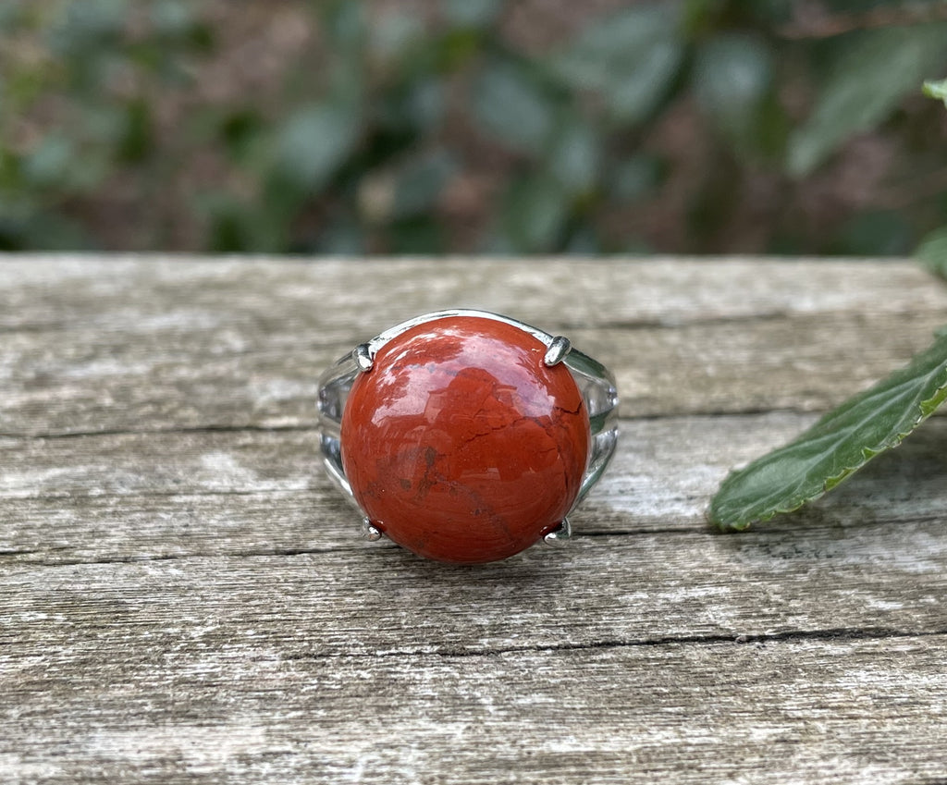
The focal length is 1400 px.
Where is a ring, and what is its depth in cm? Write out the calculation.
Position in the image: (466, 435)
Edge pixels: (321, 432), (617, 435)
Size in pixels = sqrt((617 - 321)^2 + (435 - 432)^2) = 296 px
Actual size: about 2.1 cm
Distance from the camera = focal length * actual size / size in pixels = 1400 * 2.1 / 296 = 9.9 cm
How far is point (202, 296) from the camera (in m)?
0.137
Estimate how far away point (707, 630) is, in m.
0.099
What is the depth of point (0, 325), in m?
0.130
